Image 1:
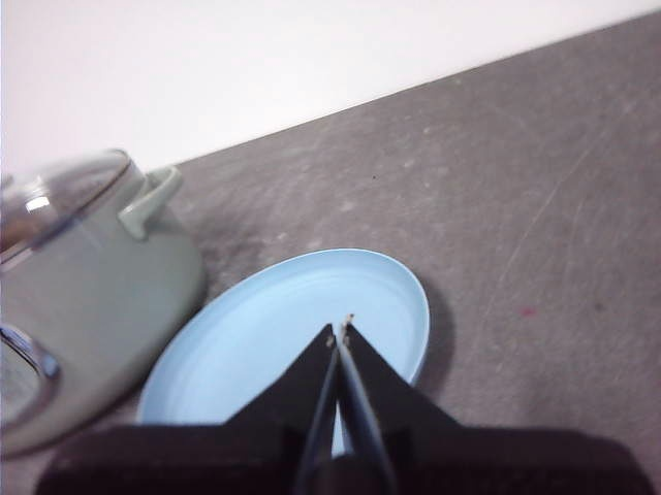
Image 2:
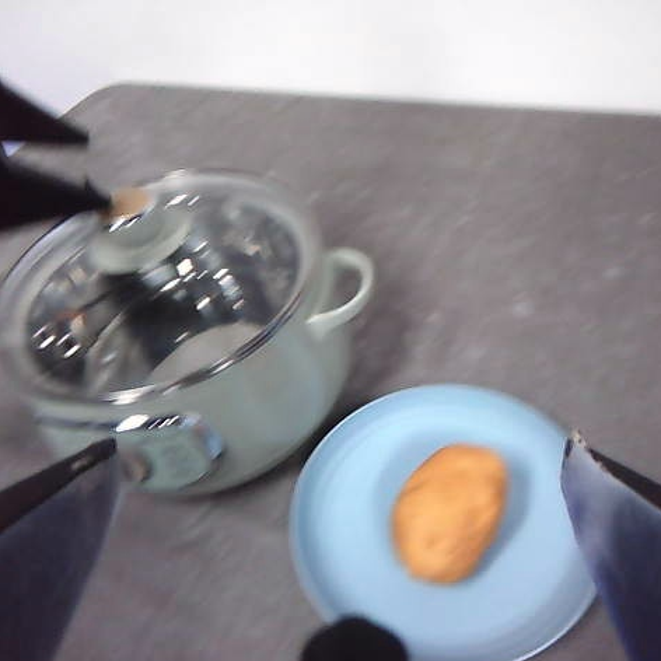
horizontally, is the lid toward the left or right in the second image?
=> Left.
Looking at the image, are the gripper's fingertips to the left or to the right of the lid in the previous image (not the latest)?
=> Right.
